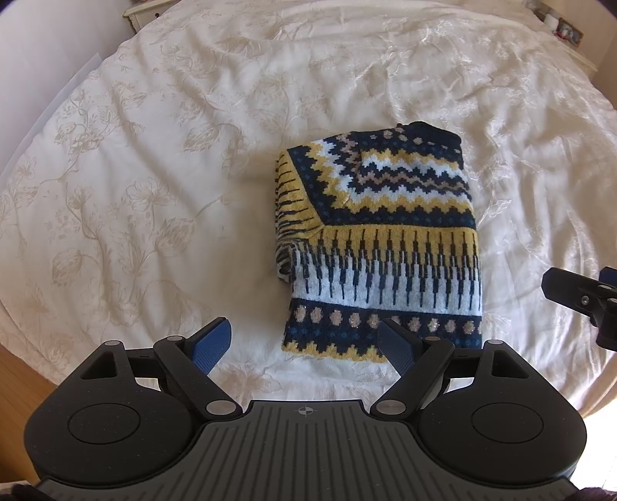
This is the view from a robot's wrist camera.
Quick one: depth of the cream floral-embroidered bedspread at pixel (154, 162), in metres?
0.332 metres.
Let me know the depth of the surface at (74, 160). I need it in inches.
12.3 inches.
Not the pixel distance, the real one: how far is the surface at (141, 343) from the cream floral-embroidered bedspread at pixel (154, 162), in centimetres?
23.4 centimetres.
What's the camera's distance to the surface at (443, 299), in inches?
9.2 inches.
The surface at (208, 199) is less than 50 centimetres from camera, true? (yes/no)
Yes.
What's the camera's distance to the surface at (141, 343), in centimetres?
24.7 centimetres.
